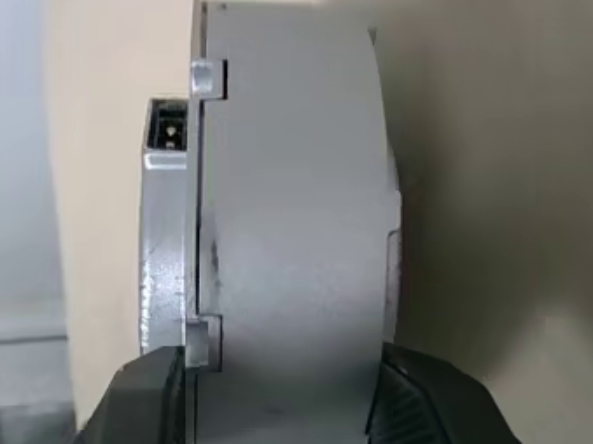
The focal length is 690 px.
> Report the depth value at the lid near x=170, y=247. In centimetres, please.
approx. 10 cm
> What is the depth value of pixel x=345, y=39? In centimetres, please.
approx. 11 cm
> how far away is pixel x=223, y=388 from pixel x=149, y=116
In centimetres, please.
approx. 5 cm
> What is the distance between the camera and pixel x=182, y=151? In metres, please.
approx. 0.10 m
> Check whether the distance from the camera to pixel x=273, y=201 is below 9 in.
yes
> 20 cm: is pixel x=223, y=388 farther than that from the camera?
no
